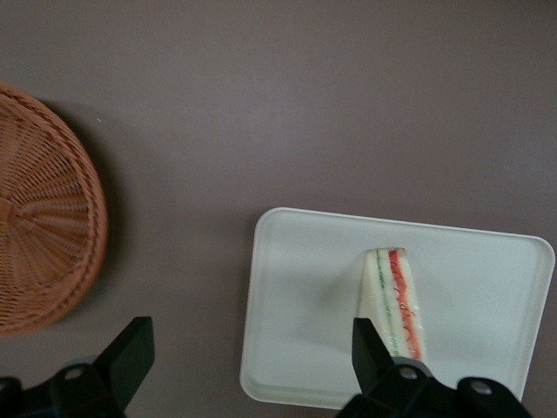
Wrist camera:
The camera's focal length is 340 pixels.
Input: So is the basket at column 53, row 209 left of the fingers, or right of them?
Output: Left, no doubt.
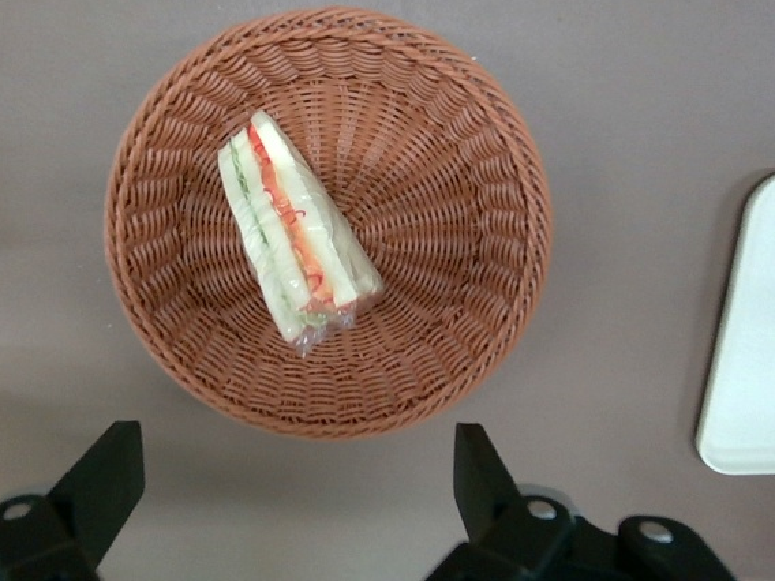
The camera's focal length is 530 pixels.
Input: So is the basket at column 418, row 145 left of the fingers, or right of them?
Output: Right, no doubt.
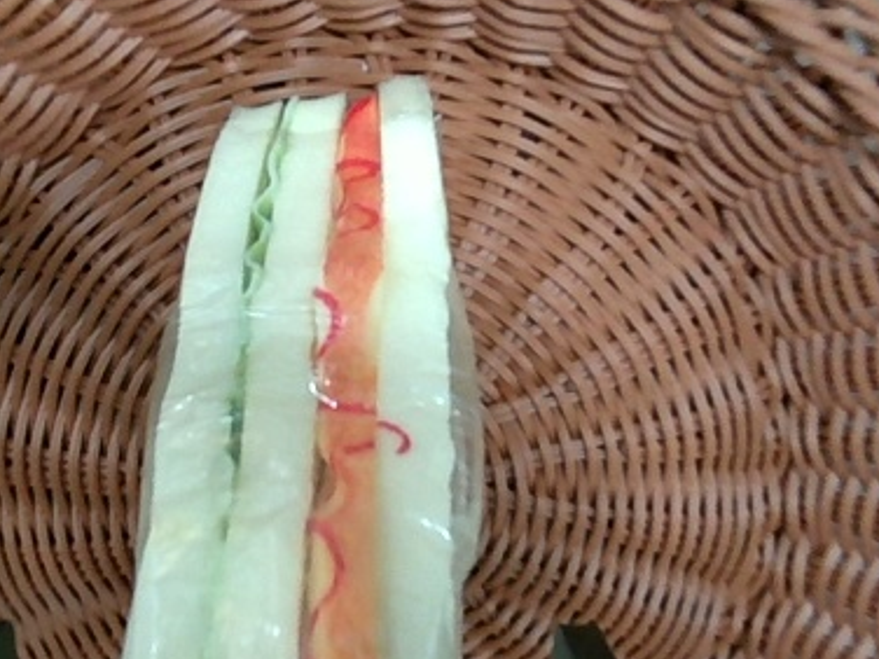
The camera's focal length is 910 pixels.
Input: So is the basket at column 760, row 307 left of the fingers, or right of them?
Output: Right, no doubt.
